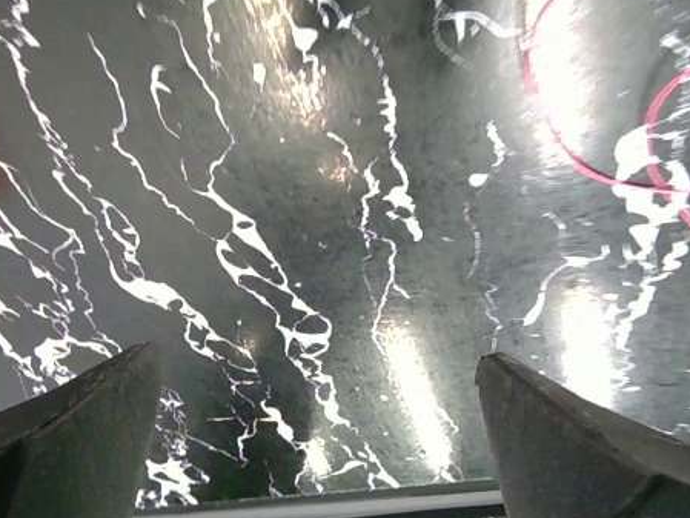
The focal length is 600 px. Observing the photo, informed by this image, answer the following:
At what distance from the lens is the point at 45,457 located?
8.5 cm

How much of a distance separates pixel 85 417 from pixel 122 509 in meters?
0.029

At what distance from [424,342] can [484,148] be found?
0.334 feet

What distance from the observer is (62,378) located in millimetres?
328

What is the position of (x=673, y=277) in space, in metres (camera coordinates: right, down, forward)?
(0.137, 0.008, 0.251)

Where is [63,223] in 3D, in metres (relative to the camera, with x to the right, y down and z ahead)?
(-0.125, -0.016, 0.263)

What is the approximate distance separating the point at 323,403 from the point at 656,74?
21.5 centimetres

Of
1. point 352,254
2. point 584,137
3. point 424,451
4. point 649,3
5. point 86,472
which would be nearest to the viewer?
point 86,472

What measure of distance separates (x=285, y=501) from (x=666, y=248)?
0.272m

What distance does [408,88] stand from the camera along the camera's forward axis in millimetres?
214

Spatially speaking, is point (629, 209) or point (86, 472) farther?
point (629, 209)

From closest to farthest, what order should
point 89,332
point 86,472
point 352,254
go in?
point 86,472, point 352,254, point 89,332

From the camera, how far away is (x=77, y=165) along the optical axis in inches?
9.63

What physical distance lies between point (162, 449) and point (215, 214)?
0.182 metres

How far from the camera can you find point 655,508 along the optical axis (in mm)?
69

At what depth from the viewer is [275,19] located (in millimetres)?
204

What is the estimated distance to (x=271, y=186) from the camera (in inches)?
9.54

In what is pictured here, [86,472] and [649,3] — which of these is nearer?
[86,472]

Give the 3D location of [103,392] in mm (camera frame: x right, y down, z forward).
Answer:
(-44, 25, 108)

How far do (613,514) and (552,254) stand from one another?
18.2cm

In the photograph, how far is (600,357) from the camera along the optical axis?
0.281 m

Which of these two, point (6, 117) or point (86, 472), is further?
point (6, 117)

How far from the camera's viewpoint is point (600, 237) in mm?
242
